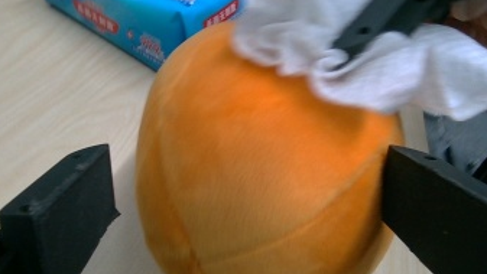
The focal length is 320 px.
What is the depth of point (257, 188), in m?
0.083
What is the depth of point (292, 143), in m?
0.088
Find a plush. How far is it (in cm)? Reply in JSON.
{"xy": [262, 156], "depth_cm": 8.6}
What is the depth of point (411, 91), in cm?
9.8
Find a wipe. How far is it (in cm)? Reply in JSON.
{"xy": [429, 69], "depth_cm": 10.2}
